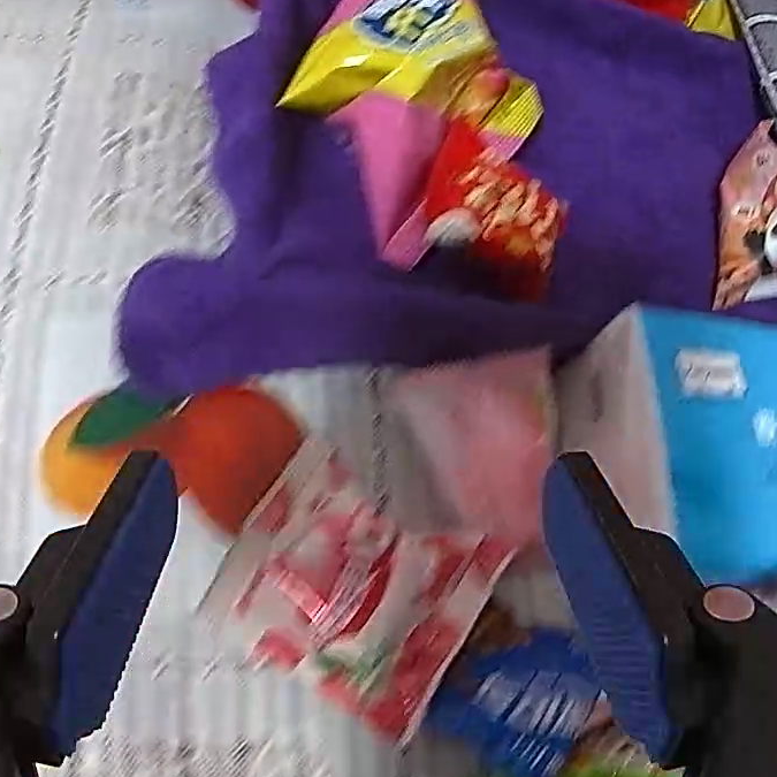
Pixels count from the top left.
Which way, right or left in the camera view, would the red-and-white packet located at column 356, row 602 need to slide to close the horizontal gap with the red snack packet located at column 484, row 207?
right
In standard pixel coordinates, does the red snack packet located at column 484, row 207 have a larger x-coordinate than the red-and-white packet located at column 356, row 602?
yes
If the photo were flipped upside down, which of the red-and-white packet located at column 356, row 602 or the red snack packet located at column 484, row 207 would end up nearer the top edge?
the red-and-white packet
